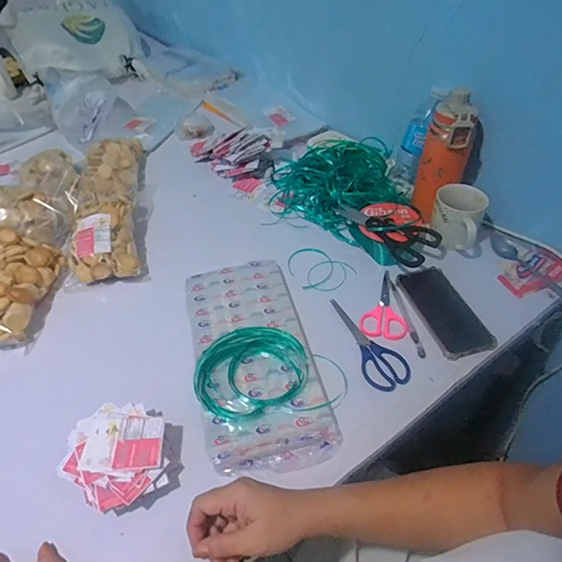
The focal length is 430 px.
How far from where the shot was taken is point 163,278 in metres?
0.75

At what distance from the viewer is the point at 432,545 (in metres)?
0.42

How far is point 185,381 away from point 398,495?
1.010ft

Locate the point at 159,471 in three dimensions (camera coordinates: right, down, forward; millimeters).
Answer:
(-136, 212, 483)

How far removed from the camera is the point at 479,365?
60.5 cm

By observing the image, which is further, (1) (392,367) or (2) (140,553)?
(1) (392,367)

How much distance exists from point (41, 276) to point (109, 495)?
0.40m

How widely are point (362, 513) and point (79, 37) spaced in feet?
5.13

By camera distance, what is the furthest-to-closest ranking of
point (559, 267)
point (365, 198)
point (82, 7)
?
1. point (82, 7)
2. point (365, 198)
3. point (559, 267)

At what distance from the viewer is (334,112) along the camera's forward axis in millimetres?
1091

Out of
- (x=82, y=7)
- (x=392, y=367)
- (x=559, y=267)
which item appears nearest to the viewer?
(x=392, y=367)

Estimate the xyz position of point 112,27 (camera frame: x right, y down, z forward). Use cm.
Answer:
(-56.7, -85.3, 145.6)

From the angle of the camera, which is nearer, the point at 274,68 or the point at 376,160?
the point at 376,160

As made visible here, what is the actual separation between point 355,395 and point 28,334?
0.50 metres

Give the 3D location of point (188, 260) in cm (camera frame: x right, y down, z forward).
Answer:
(-16.5, -3.6, 77.2)

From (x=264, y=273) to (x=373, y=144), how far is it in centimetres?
44.3

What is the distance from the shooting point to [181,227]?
0.84 meters

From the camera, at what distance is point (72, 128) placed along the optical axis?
1.07m

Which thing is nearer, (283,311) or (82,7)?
(283,311)

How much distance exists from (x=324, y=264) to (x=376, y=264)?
9.2 centimetres

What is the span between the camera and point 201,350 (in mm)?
614

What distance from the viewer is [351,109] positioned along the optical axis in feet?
3.43

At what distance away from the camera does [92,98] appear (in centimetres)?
115.1
